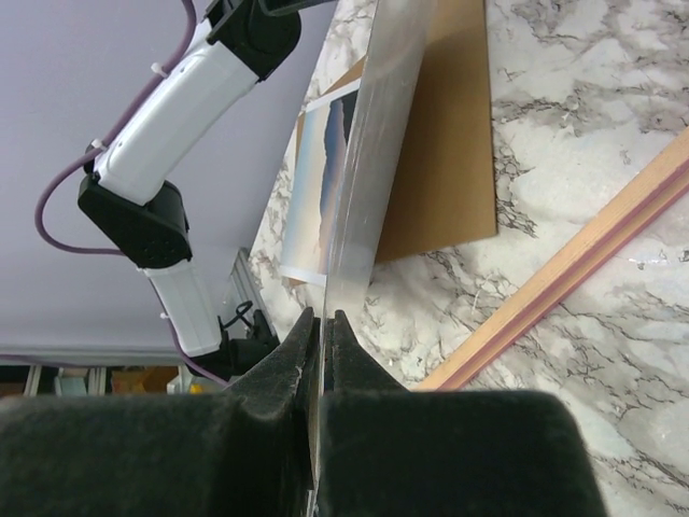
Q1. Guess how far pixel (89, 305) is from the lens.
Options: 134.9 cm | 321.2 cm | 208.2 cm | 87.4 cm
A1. 87.4 cm

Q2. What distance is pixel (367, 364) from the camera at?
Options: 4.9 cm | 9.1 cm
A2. 9.1 cm

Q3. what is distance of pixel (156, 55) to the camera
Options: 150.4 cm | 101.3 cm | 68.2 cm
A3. 68.2 cm

